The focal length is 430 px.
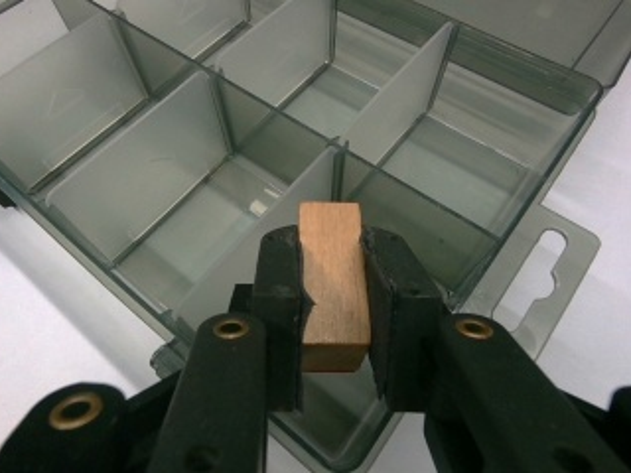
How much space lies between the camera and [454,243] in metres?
0.115

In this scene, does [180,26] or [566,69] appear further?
[180,26]

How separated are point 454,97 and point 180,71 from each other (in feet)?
0.352

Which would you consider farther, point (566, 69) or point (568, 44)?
point (568, 44)

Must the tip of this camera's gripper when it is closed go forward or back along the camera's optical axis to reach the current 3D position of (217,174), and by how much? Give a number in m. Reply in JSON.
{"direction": "forward", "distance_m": 0.047}

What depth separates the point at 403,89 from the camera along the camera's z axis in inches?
5.35

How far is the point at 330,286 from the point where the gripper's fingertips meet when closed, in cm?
3.0

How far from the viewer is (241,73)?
14.2 centimetres

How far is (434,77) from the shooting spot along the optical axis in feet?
0.510

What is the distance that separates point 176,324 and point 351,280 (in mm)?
40

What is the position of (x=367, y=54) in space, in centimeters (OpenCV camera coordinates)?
(2.2, -7.8, 18.5)

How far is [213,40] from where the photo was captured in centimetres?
19.1

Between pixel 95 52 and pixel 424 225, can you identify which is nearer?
pixel 424 225

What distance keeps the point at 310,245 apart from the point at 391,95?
0.065 metres

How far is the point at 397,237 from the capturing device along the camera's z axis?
0.089m

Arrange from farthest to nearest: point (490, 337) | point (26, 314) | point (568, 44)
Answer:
point (568, 44) → point (26, 314) → point (490, 337)

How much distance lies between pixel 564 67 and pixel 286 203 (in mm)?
94

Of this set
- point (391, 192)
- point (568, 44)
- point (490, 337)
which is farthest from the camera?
point (568, 44)

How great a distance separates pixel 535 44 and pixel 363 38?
0.077 m

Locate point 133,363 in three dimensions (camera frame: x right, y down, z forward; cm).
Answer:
(-5.6, 3.9, 12.9)

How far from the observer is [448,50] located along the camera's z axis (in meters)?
0.146

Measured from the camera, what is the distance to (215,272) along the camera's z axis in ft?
0.298

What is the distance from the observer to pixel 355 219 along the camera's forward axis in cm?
9.3

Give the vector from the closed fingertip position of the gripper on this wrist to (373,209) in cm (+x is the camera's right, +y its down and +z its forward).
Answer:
(1.4, -1.4, 1.6)

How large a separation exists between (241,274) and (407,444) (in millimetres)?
69

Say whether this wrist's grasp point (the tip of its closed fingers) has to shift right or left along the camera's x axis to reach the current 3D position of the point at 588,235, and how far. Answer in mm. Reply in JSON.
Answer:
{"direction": "right", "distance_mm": 66}

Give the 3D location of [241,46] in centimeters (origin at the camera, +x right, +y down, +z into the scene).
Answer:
(-2.4, -6.1, 13.5)
